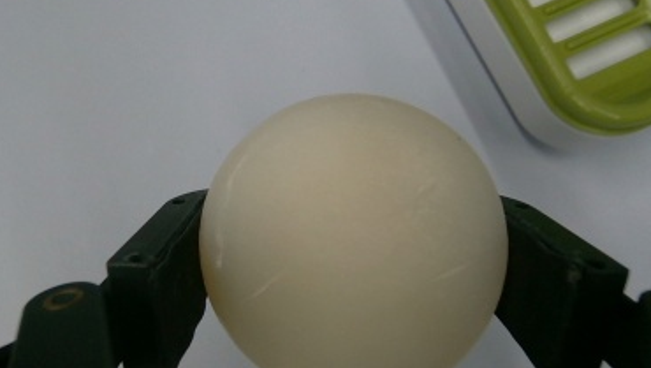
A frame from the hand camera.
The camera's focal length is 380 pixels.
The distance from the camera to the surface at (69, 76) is one hundred sixty-seven millimetres.
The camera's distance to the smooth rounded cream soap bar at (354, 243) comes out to seventy millimetres.
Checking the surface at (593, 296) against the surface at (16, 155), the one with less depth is the surface at (593, 296).
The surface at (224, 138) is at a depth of one hundred sixty millimetres.
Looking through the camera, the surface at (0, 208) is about one hundred fifty-seven millimetres away.
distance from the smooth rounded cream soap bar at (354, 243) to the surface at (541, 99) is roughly one hundred three millimetres
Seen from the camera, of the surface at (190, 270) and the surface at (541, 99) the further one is the surface at (541, 99).
